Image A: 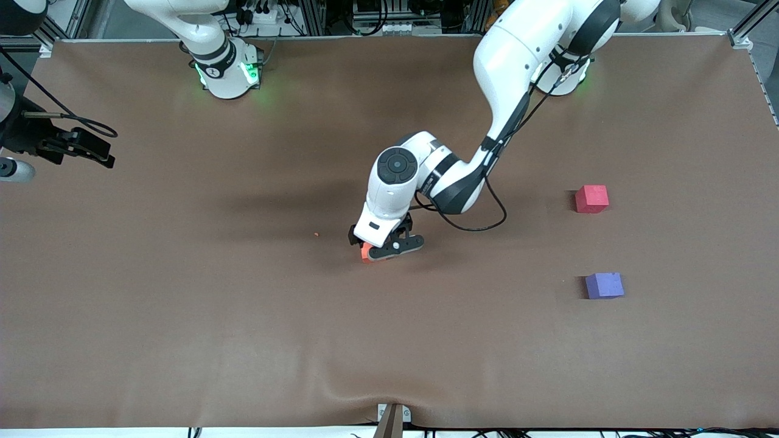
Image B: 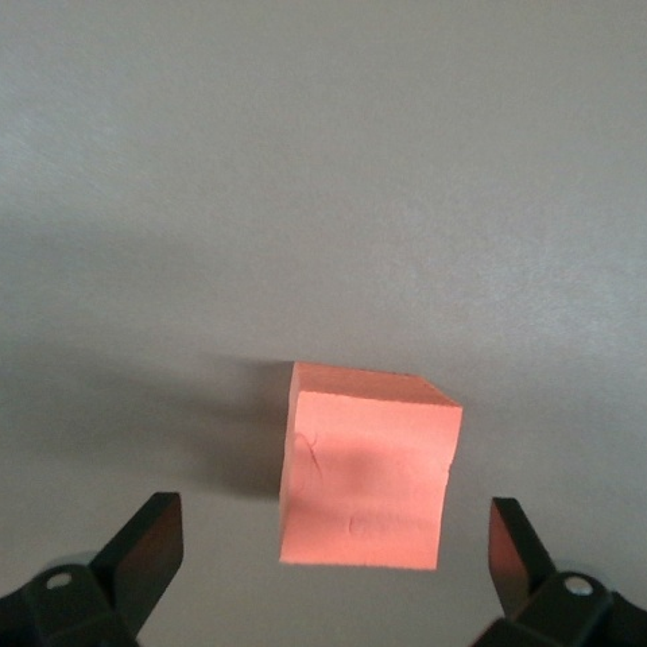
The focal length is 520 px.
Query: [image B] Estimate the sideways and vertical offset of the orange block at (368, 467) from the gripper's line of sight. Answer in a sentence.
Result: That's 1.0cm right and 1.3cm up.
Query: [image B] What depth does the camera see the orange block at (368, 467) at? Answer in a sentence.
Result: That's 18.0cm.
